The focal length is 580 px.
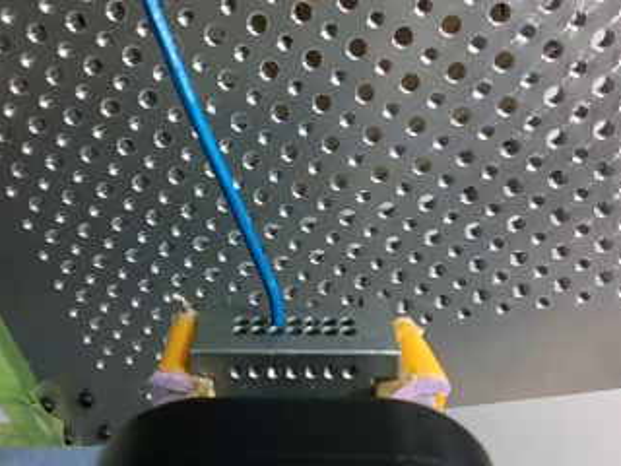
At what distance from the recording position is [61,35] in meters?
0.267

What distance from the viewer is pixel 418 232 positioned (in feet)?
0.985

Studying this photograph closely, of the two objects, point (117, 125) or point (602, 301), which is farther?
point (602, 301)

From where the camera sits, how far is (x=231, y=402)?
8.4 centimetres

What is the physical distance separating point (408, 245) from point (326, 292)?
52 mm

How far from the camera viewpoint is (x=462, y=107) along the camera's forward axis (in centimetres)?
27.6

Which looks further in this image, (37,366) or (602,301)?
(37,366)

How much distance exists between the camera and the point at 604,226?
29.2cm

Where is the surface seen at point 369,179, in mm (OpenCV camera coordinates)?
(29, -26, 289)

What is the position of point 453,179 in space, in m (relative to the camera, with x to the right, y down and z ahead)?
(0.069, -0.026, 0.286)

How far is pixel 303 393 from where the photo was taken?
0.115m

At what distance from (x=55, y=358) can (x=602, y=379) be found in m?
0.325

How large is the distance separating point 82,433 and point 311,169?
0.248m

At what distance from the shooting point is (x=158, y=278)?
32.5 centimetres

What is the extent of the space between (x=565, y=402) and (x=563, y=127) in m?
0.172

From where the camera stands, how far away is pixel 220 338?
0.376 ft

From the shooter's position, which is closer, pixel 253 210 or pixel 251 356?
pixel 251 356

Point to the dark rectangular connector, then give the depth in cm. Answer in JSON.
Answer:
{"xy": [292, 362], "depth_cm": 11.2}
